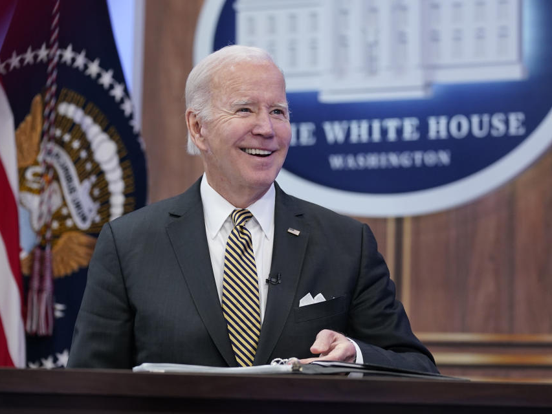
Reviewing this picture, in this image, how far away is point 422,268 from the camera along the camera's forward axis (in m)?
6.75

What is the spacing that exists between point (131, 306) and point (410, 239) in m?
3.13

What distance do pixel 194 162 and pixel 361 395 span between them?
516cm

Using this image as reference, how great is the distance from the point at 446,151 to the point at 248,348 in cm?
316

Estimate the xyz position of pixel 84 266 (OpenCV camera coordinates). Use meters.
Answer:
(-0.76, 0.24, 6.17)

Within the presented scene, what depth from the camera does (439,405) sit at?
2.39 meters

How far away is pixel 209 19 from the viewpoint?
729cm

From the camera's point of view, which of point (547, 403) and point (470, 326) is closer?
point (547, 403)

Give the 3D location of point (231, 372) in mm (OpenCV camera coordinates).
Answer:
(-74, 275, 2590)

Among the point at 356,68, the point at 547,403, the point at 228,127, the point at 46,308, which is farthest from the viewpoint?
the point at 356,68

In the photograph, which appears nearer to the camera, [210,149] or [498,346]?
[210,149]

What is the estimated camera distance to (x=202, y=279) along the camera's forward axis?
3.72 meters

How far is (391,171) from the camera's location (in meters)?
6.77

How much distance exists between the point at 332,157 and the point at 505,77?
89 centimetres

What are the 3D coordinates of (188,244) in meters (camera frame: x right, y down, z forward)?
(-0.22, 0.09, 3.85)

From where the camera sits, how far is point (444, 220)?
21.8 feet

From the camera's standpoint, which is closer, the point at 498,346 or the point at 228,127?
the point at 228,127

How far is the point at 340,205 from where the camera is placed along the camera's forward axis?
22.2 ft

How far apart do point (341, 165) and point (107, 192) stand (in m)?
1.11

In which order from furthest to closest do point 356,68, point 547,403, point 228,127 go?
1. point 356,68
2. point 228,127
3. point 547,403

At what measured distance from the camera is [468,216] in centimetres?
660

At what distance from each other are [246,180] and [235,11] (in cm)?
352

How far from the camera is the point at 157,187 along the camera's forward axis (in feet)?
24.6
